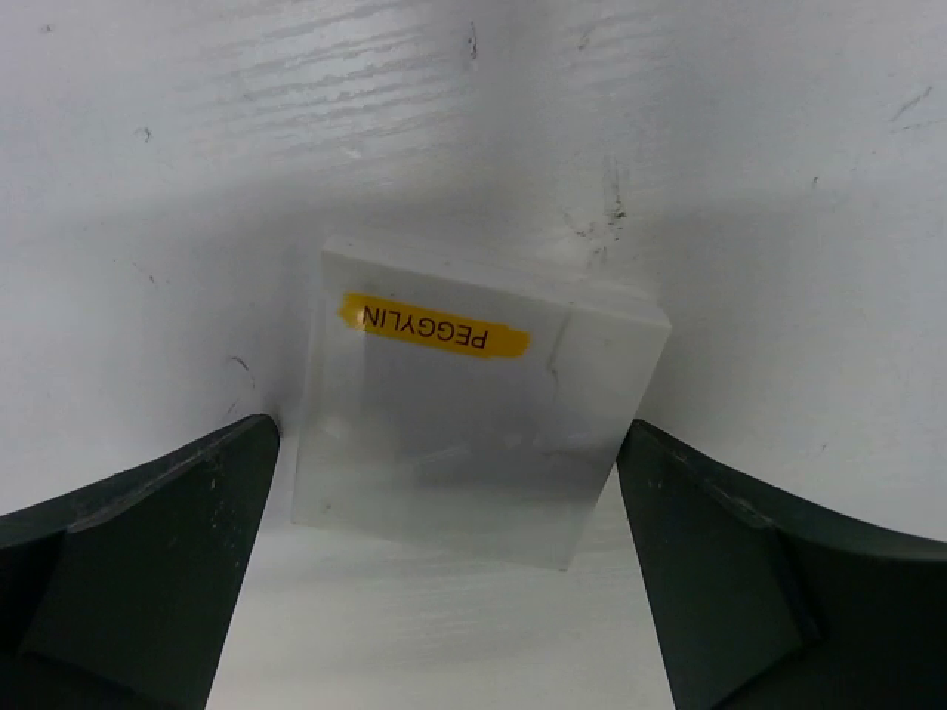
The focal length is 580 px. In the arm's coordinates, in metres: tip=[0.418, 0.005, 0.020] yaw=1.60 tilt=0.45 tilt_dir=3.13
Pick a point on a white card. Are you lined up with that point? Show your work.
White card: pixel (474, 400)
Where the gripper would land: (446, 430)
Gap right in the picture ~ 0.006 m
Gap up in the picture ~ 0.016 m
Picture right, in the arm's axes = (cos(yaw), sin(yaw)) = (cos(1.60), sin(1.60)) = (-0.029, 1.000)
Picture up, in the arm's axes = (-sin(yaw), cos(yaw)) = (-1.000, -0.029)
Move = gap right * picture right + gap up * picture up = 0.006 * (-0.029, 1.000) + 0.016 * (-1.000, -0.029) = (-0.016, 0.006) m
Goal = tip + move = (0.418, 0.005) + (-0.016, 0.006) = (0.402, 0.011) m
Distance to move = sqrt((-0.016)**2 + 0.006**2) = 0.017 m
Lined up (within 0.02 m)? 0.017 < 0.02, so yes
